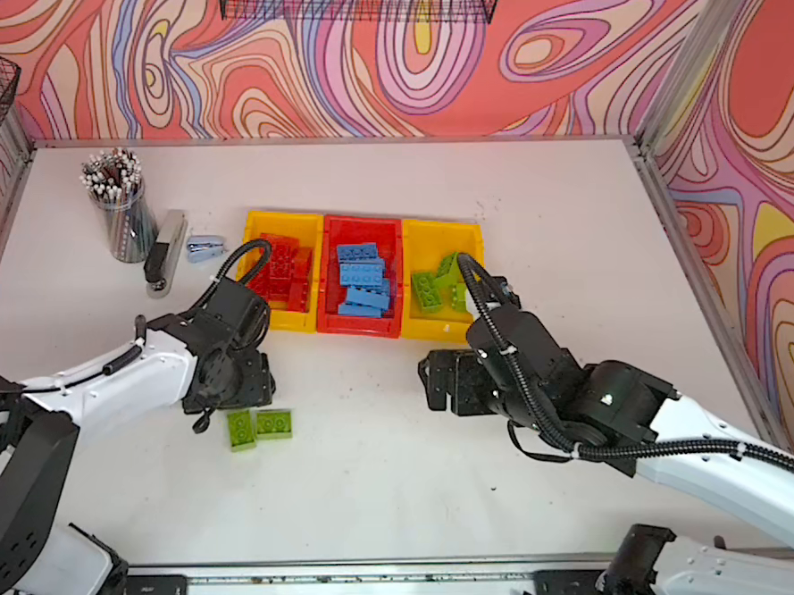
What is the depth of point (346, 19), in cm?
110.4
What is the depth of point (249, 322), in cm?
75.5
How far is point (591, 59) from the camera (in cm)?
116.1
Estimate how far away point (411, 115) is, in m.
1.26
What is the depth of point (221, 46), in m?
1.14
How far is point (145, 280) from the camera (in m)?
1.00
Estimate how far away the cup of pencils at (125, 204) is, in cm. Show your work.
Endpoints: (102, 149), (148, 259)
Physical size: about 19.1 cm
Size in pixels = sqrt((148 - 102)^2 + (259 - 149)^2) = 119 px
Focal length: about 650 px
Depth = focal length * physical size / size in pixels = 650 * 19.1 / 119 = 104.3 cm
